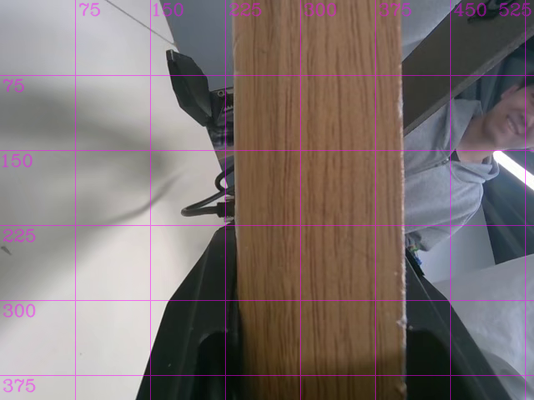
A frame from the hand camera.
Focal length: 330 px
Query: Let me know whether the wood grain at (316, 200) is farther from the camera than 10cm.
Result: no
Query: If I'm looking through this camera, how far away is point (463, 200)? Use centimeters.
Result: 92.1cm
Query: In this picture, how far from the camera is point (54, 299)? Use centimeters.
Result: 20.8cm
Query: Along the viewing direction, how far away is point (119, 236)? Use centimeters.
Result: 29.2cm
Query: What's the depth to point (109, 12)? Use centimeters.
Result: 41.3cm
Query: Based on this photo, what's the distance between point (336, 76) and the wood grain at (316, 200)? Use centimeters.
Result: 2.3cm
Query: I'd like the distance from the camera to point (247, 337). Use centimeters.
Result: 6.1cm
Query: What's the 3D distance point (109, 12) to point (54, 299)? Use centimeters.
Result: 37.2cm
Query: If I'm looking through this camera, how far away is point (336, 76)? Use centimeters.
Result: 6.1cm
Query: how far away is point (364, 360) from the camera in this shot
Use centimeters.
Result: 5.7cm
